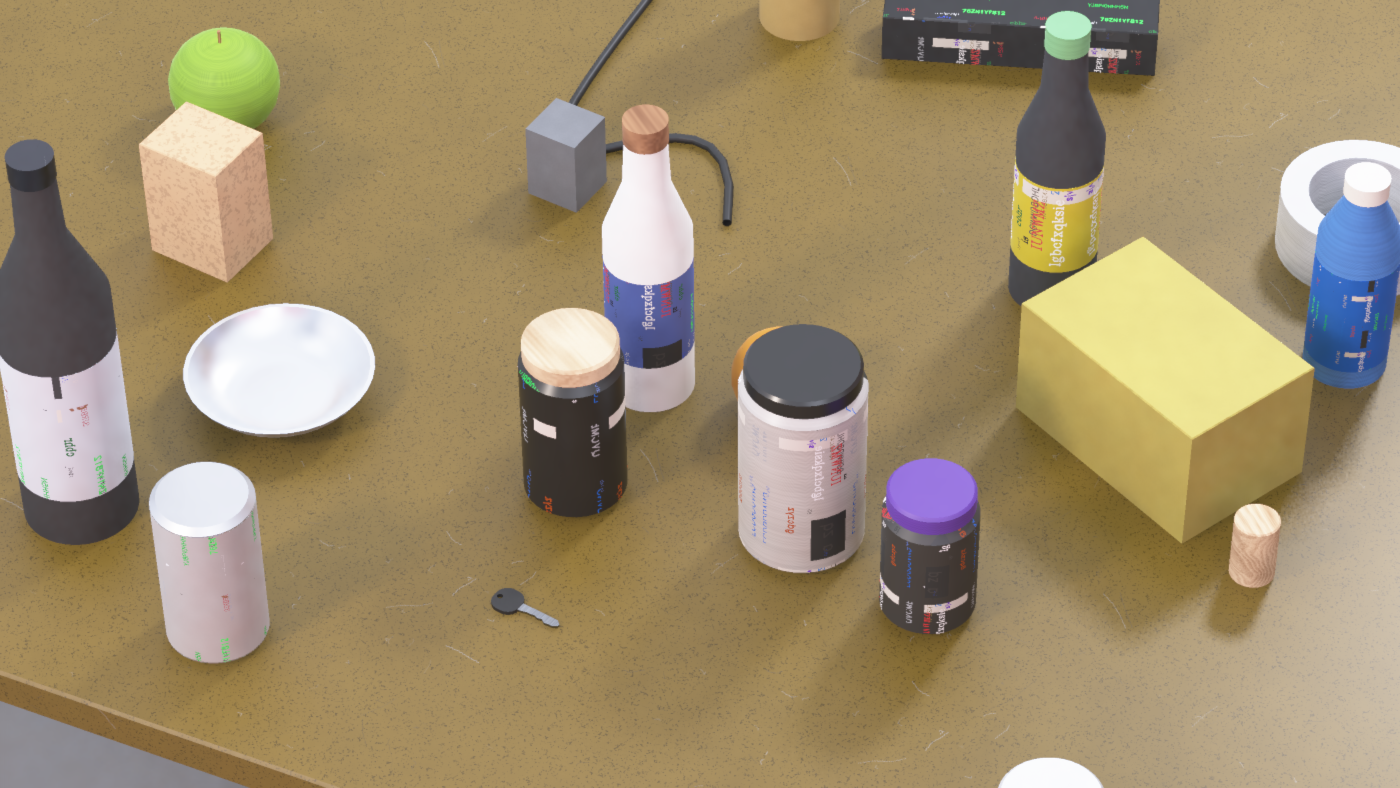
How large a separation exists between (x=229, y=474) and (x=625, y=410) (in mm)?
273

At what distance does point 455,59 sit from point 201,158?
29.5cm

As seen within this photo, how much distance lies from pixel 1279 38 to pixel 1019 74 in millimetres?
199

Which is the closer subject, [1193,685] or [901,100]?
[1193,685]

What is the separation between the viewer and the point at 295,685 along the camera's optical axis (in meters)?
2.715

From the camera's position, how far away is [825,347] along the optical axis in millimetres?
2714

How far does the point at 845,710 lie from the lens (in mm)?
2695

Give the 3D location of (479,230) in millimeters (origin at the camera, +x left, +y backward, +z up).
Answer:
(155, -3030, 115)

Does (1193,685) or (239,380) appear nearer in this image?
(1193,685)

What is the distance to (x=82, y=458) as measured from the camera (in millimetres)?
2755

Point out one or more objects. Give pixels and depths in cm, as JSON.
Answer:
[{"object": "bottle", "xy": [1354, 283], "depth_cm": 284.0}, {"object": "can", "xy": [209, 562], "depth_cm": 266.1}]

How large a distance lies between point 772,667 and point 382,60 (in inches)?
26.51

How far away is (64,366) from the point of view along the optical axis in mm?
2699

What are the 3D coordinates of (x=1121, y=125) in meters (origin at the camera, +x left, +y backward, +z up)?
(-0.305, -3.108, 0.194)

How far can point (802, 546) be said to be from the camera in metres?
2.758

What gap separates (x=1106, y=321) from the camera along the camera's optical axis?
281.4cm

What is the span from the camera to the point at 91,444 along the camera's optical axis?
2.751 meters

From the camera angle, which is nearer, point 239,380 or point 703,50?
point 239,380
